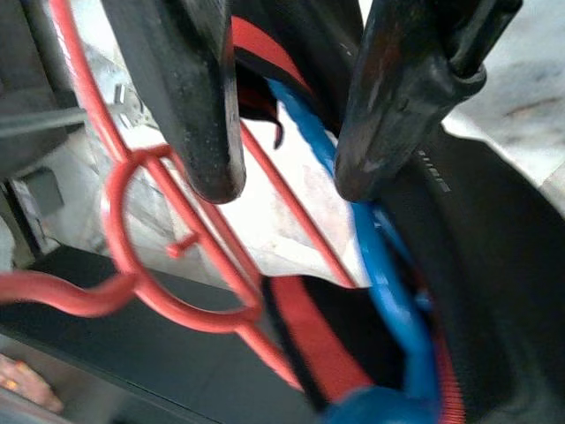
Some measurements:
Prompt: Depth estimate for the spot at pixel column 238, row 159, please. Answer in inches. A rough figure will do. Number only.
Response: 3

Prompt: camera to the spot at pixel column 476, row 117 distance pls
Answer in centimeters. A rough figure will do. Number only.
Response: 68

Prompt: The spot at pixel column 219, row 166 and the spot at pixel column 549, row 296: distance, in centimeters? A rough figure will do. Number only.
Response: 7

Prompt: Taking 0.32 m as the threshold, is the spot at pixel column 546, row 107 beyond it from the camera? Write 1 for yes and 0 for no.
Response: 1

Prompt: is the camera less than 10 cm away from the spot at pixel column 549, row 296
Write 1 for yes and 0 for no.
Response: 1

